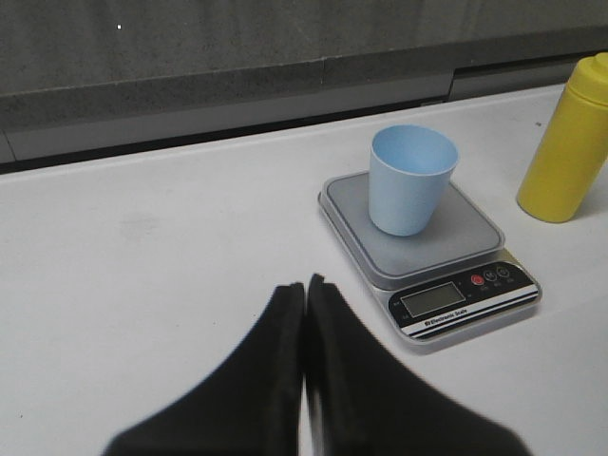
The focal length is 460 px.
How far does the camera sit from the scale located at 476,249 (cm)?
43.2
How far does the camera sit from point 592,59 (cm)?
43.7
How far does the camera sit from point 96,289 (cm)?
42.4
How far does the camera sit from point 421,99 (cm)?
70.6
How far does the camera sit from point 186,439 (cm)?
5.6
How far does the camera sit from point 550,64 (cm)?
75.6
